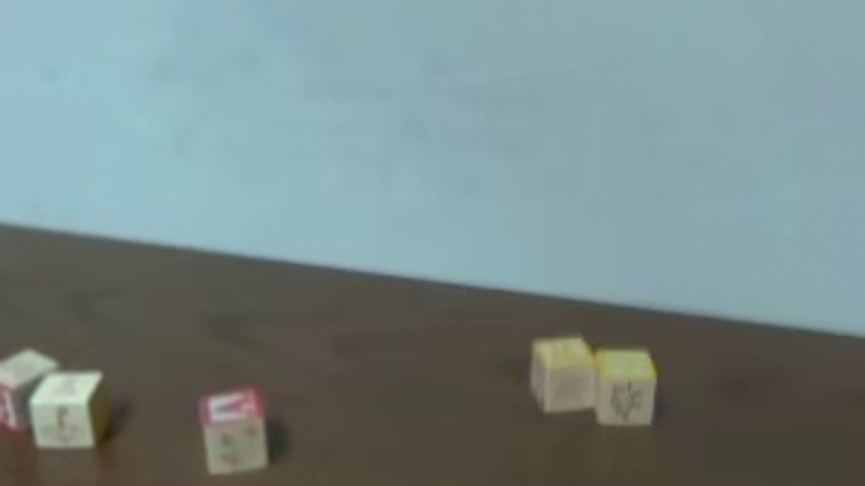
Say someone nudges the small whitish printed cube seen at column 13, row 380 straight away from the middle of the picture. Would it slide right or left?

left

Would the NumPy slice img[:, img.shape[1] // 2:] include the small whitish printed cube seen at column 13, row 380?

no

Would it be wrong to say the whitish block seen at column 70, row 409 is in the left half of the picture?

no

Suppose a robot must pull the whitish block seen at column 70, row 409, not push it, so it ends up further off-centre in the image. Which side of the whitish block seen at column 70, row 409 should the gripper hold, right or left?

left

